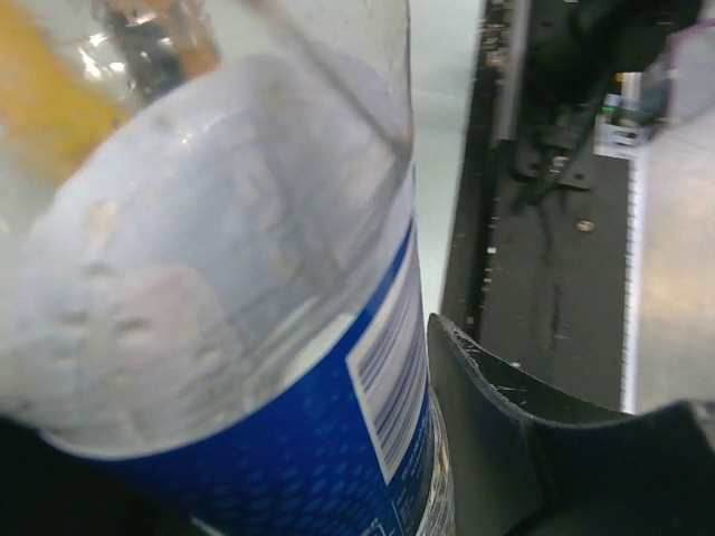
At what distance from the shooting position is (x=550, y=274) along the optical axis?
1.144 feet

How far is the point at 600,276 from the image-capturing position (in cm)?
35.3

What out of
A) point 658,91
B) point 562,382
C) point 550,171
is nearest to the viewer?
point 562,382

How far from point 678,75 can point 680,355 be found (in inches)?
10.21

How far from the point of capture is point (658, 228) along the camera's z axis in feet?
1.21

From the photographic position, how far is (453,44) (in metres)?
0.39

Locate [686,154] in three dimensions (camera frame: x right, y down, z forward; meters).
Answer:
(0.291, -0.105, 0.387)

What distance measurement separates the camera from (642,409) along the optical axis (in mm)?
337

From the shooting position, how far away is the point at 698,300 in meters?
0.36

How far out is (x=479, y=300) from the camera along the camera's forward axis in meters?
0.34

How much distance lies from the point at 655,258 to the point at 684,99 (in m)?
0.16

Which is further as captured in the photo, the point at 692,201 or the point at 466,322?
the point at 692,201

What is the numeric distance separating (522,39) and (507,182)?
0.468 feet

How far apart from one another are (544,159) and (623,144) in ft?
0.27

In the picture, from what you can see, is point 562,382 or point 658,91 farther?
point 658,91

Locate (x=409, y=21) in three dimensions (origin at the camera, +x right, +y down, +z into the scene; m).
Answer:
(0.043, -0.224, 0.388)

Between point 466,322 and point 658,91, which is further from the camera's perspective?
point 658,91

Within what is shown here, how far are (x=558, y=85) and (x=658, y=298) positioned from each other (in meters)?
0.20

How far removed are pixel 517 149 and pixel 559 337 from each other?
0.16 meters

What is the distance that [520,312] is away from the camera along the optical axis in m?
0.34

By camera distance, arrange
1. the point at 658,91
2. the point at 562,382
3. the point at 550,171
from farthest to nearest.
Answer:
the point at 658,91, the point at 550,171, the point at 562,382

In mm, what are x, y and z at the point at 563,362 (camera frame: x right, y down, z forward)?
(157, 70, 336)

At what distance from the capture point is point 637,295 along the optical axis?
0.35 metres
